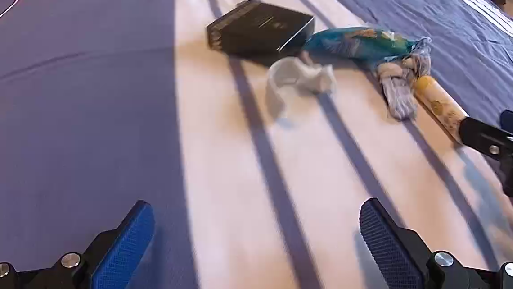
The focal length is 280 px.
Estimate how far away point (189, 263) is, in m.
0.11
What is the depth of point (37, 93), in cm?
18.7
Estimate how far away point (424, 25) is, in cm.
30.3
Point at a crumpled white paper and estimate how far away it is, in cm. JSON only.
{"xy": [298, 82], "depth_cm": 19.7}
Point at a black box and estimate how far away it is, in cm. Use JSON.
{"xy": [260, 29], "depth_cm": 21.6}
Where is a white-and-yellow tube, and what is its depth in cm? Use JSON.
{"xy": [438, 107], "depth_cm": 17.2}
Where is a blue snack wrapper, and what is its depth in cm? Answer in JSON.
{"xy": [353, 42], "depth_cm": 20.6}
